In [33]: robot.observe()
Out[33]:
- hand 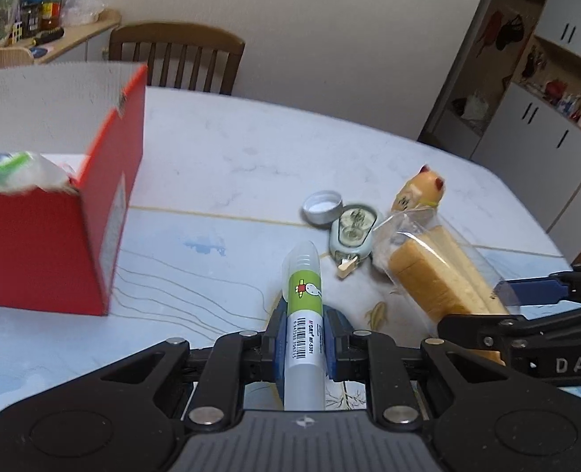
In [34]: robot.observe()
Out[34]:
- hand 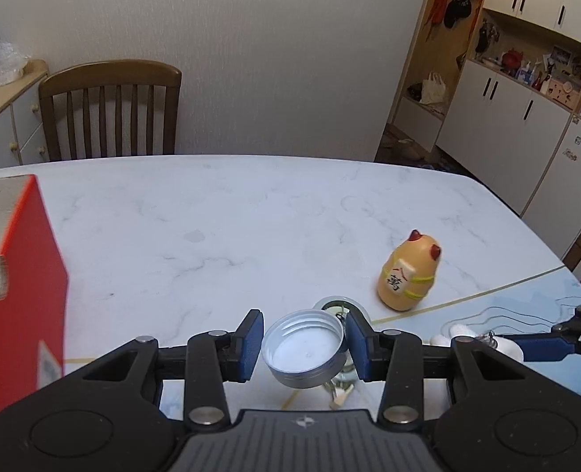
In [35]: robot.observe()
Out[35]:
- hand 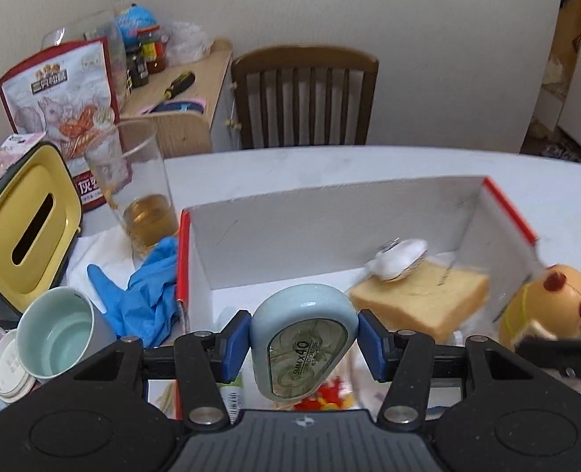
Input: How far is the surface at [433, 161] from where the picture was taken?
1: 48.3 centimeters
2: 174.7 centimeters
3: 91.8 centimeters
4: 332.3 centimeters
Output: 1
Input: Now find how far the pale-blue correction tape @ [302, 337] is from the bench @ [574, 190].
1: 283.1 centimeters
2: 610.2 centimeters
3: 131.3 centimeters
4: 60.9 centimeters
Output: 4
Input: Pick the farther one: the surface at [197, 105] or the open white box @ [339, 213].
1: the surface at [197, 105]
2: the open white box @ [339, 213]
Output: 1
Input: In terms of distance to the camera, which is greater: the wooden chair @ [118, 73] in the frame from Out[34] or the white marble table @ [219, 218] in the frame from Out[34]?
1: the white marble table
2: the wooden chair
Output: 2
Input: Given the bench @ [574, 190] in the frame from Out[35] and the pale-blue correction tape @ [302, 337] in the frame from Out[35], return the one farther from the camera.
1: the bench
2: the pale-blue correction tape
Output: 1
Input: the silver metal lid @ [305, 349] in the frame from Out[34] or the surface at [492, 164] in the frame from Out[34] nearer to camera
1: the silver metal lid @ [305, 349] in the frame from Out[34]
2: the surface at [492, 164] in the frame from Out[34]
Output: 1
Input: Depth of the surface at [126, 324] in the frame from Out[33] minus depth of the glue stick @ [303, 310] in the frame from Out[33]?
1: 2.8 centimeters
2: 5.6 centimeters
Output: 2
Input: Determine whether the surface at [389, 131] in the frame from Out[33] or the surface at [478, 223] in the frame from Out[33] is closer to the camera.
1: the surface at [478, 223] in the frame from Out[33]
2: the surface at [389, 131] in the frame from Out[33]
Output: 1
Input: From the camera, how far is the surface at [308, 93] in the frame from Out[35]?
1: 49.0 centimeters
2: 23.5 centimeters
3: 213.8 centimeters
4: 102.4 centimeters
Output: 4
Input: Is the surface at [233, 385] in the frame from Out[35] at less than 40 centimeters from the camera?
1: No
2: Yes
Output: 2
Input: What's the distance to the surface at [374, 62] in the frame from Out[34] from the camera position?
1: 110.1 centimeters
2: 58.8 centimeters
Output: 1
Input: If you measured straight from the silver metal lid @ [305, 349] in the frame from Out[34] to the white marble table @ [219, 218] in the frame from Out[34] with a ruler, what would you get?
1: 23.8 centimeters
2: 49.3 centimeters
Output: 1
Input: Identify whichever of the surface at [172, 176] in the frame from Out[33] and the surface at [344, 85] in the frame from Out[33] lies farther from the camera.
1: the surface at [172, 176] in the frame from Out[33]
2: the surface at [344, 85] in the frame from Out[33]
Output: 2
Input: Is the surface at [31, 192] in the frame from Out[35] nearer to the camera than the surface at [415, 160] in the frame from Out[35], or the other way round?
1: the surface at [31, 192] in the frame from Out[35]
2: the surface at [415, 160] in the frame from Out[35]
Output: 1
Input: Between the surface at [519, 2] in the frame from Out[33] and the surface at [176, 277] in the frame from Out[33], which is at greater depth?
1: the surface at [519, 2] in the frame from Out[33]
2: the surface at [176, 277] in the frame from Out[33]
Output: 1
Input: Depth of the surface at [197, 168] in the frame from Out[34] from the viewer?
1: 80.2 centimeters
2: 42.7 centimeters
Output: 2
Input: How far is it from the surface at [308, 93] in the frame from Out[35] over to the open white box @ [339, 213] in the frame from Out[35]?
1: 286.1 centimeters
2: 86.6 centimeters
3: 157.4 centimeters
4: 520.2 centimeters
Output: 2
